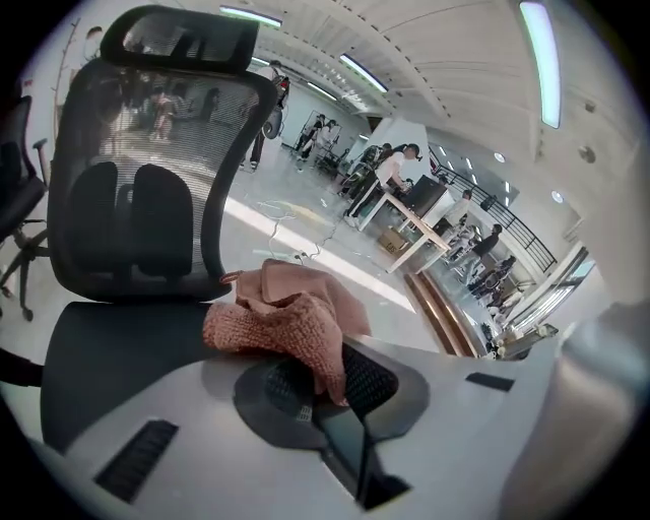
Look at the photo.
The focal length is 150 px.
i need the depth for the spot at x=316, y=203
It's 2.36 meters away.
depth check: the spot at x=216, y=180 vs the spot at x=378, y=229, which is farther
Probably the spot at x=378, y=229.
how far away is the spot at x=402, y=290 from the camera in this shot
I'd estimate 1.84 meters.
